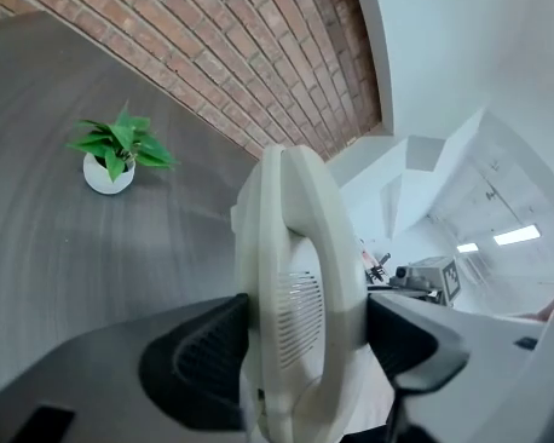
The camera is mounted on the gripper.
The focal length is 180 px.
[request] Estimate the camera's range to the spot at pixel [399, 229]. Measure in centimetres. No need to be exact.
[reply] 408
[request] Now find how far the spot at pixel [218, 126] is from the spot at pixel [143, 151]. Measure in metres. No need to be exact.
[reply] 0.51
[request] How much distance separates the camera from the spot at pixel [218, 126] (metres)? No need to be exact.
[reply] 0.62
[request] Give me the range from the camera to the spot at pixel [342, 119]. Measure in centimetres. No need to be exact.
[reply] 80
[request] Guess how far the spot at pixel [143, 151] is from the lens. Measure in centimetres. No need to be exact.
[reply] 18
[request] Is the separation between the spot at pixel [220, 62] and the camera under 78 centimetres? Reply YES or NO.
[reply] YES
